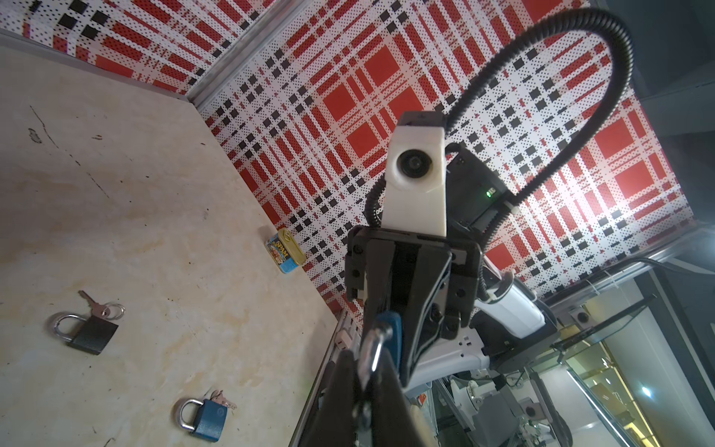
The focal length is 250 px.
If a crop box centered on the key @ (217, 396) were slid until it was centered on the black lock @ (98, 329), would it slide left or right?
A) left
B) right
A) left
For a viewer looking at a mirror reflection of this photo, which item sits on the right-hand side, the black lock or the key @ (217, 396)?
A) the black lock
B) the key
A) the black lock
